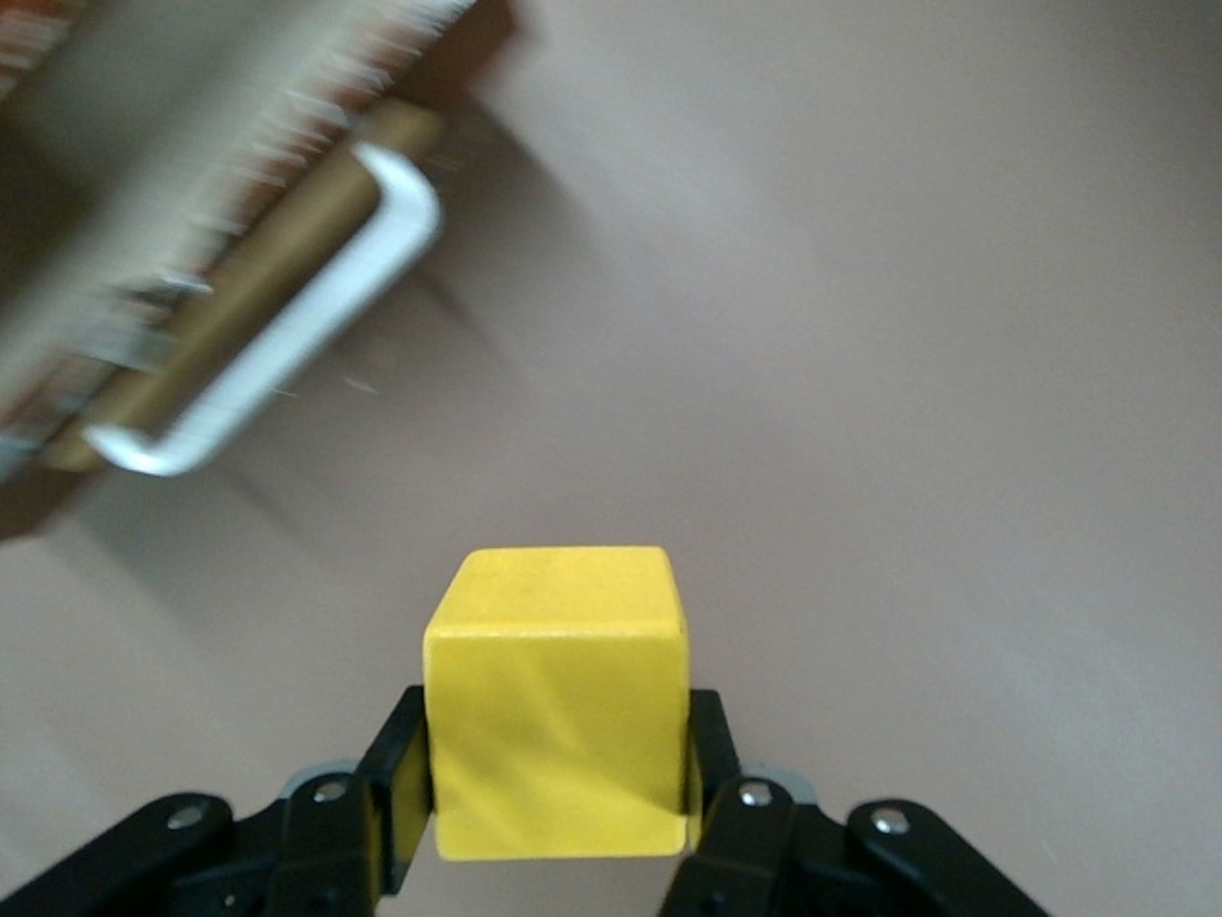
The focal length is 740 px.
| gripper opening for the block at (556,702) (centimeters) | 5.0 |
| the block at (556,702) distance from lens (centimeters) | 14.1 |
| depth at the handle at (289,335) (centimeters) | 29.4 |
